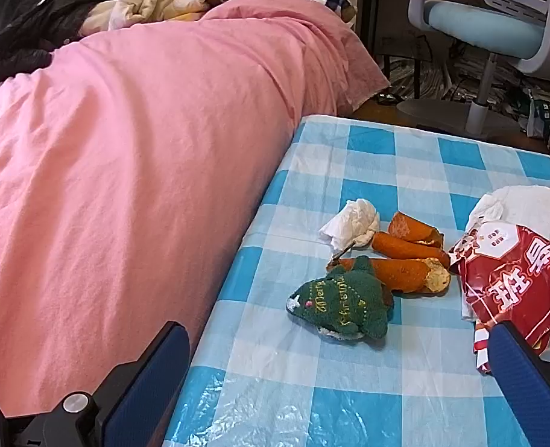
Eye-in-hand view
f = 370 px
1. Along the camera's viewing axis, how much farther is the red snack bag at pixel 523,285 than the blue-checked table at pixel 369,432, in millimetres? Return JSON.
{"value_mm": 29}
2. Is the green crumpled wrapper at pixel 342,303 in front of the pink bed at pixel 38,191, as seen from the camera? Return JSON.
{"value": true}
3. Is the point at 444,393 nearer the camera than the white tissue at pixel 351,221 is? Return JSON.
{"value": true}
